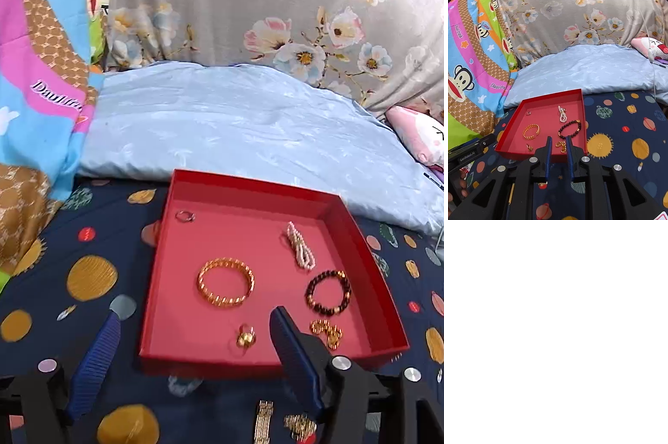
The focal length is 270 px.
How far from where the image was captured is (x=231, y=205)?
373 mm

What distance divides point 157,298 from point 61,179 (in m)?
0.230

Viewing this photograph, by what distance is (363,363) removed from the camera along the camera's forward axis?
19.1cm

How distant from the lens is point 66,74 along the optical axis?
42.6 cm

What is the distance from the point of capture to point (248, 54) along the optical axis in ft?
3.105

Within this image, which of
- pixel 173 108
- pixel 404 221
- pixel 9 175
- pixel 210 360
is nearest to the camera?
pixel 210 360

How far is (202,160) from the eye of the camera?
1.290 feet

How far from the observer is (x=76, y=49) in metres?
0.466

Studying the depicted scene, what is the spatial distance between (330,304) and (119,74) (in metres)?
0.855

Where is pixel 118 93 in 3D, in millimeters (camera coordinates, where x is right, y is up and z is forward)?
(-261, 344, 601)

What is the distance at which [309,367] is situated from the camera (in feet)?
0.237

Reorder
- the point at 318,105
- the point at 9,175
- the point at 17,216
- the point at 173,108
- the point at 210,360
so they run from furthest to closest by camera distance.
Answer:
the point at 318,105, the point at 173,108, the point at 9,175, the point at 17,216, the point at 210,360

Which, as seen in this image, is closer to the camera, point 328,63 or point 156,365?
point 156,365

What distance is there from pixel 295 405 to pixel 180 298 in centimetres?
15.0

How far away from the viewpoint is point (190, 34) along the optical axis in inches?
34.29

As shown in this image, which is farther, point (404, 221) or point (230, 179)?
point (404, 221)

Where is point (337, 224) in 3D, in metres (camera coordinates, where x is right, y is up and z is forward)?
(0.169, -0.001, 0.363)

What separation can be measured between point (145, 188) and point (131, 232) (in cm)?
9.1

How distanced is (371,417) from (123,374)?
0.797ft

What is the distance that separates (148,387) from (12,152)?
1.120ft

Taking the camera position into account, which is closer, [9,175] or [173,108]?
[9,175]

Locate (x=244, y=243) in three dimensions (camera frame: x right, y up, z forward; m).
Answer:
(0.028, -0.026, 0.325)

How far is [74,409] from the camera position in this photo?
0.172ft
